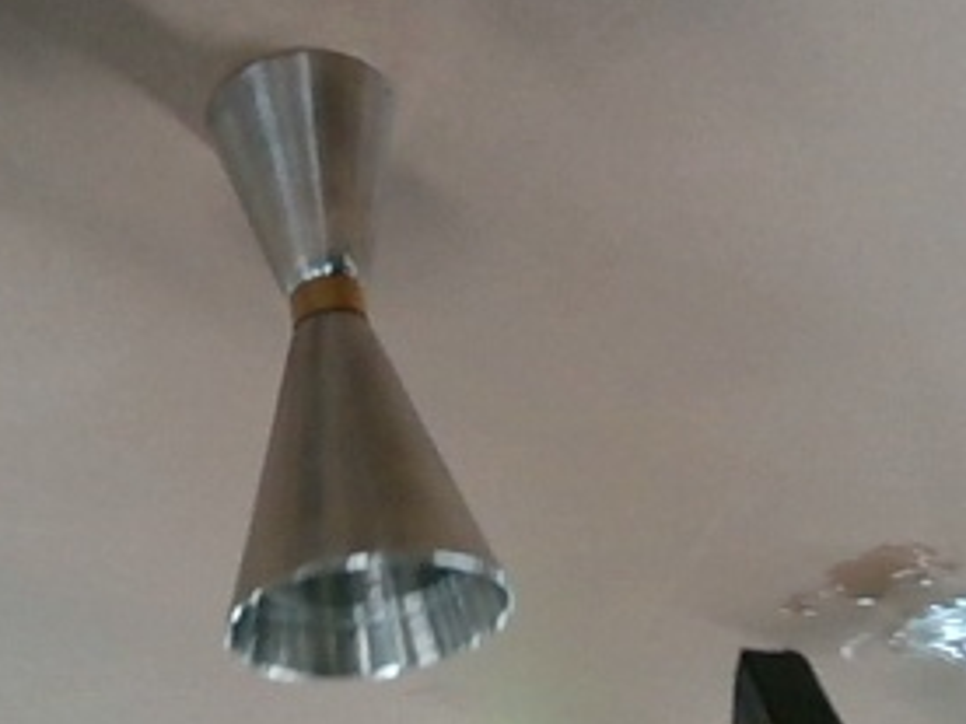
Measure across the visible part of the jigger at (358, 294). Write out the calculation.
True span ~ 12.3 cm
Edge pixels: (350, 55), (371, 678)
Span in the image = sqrt((371 - 350)**2 + (678 - 55)**2) = 623 px
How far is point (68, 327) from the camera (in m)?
0.337
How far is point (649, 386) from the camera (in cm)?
41.2
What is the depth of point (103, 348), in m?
0.347
